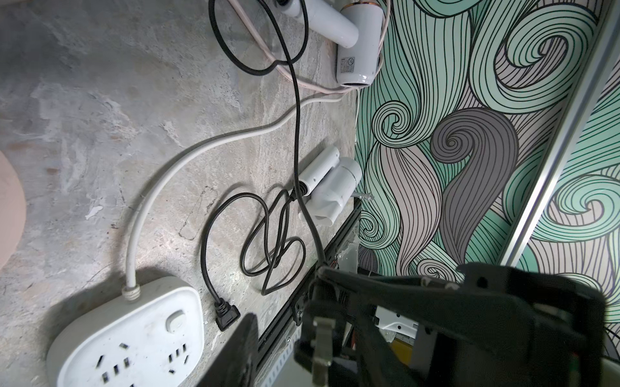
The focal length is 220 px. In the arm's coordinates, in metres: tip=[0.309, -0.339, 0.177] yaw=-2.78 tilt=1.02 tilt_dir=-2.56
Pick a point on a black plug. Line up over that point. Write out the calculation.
Black plug: at (319, 329)
Going straight down, the gripper lands at: (142, 235)
Gap right in the picture ~ 0.001 m
Gap up in the picture ~ -0.001 m
Picture right, in the arm's axes = (cos(yaw), sin(yaw)) = (cos(-2.78), sin(-2.78)) = (-0.935, -0.354)
Picture up, in the arm's axes = (-sin(yaw), cos(yaw)) = (0.354, -0.935)
Move = gap right * picture right + gap up * picture up = 0.001 * (-0.935, -0.354) + (-0.001) * (0.354, -0.935) = (-0.001, 0.001) m
New position = tip + move = (0.309, -0.339) + (-0.001, 0.001) = (0.308, -0.338) m
Length of the move = sqrt((-0.001)**2 + 0.001**2) = 0.001 m
Lined up before the move (within 0.02 m)? 0.001 < 0.02, so yes
